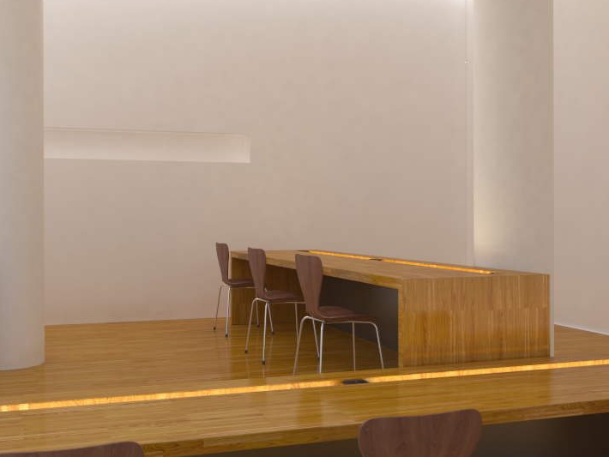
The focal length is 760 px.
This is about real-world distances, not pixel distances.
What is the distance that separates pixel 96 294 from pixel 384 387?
13.4 ft

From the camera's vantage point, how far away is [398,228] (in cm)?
734

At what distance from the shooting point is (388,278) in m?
3.45

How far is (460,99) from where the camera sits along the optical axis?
754 centimetres

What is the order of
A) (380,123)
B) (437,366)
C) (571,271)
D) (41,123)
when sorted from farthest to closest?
(380,123) > (571,271) > (41,123) > (437,366)

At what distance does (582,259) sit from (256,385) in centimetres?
387

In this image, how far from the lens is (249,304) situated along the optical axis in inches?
249

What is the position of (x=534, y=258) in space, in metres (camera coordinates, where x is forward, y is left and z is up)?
(4.03, -1.22, -0.16)

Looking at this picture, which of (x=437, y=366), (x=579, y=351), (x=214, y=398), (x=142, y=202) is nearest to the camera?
(x=214, y=398)

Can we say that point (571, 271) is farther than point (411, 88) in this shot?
No

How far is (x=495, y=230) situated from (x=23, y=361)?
2806mm

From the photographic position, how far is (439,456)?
217 cm

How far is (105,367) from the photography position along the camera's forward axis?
177 inches

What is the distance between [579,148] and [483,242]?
7.63 ft

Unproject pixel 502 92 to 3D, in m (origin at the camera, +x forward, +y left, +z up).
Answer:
(4.04, -1.05, 0.72)

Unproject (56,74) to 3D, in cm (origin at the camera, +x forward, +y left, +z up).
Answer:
(629, 206, 128)

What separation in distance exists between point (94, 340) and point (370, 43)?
378cm

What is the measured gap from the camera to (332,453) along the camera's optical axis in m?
3.15

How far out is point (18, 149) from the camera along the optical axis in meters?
4.43

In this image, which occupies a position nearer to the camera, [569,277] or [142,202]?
[569,277]

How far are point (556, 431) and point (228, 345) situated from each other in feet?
8.02

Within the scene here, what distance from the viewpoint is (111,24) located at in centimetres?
644

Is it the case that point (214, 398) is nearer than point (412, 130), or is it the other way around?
point (214, 398)
